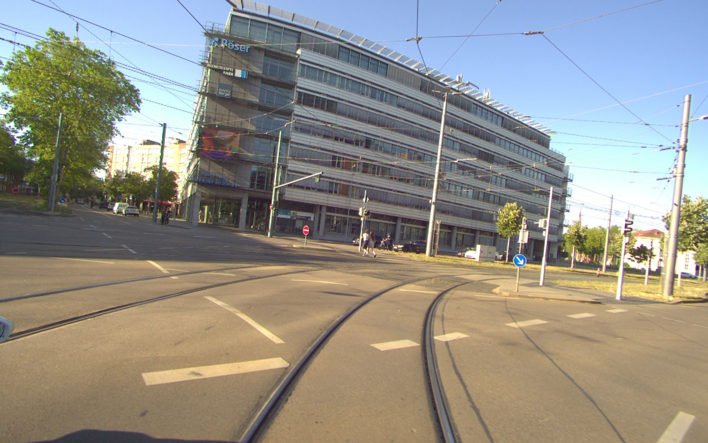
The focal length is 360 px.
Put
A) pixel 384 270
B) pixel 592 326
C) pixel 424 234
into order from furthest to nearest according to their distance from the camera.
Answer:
pixel 424 234
pixel 384 270
pixel 592 326

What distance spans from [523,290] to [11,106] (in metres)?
50.7

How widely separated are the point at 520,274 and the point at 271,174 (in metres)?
30.9

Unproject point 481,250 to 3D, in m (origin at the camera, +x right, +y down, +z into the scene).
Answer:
(12.05, 1.77, 34.74)

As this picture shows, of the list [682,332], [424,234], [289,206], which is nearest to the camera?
[682,332]

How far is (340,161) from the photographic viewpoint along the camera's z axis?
46.7 metres

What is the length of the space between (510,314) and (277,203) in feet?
131

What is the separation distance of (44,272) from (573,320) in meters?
11.7

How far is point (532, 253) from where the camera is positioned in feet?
239

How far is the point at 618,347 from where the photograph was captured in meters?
6.46

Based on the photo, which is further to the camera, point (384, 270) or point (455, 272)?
point (455, 272)

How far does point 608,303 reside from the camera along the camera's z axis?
42.2ft

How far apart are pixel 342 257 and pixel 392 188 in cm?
3156

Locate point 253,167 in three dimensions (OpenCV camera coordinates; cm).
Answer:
(-1269, -756, 4508)

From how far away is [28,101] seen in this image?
39667 millimetres

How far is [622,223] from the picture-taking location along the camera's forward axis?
14.4 meters

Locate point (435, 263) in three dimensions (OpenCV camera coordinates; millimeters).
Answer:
(5536, 2151, 25216)

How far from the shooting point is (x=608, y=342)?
674 centimetres

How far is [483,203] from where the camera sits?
204ft

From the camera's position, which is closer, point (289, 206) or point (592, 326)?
point (592, 326)

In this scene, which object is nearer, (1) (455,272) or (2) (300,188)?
(1) (455,272)

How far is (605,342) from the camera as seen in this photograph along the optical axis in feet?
21.9

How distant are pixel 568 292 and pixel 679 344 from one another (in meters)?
7.59
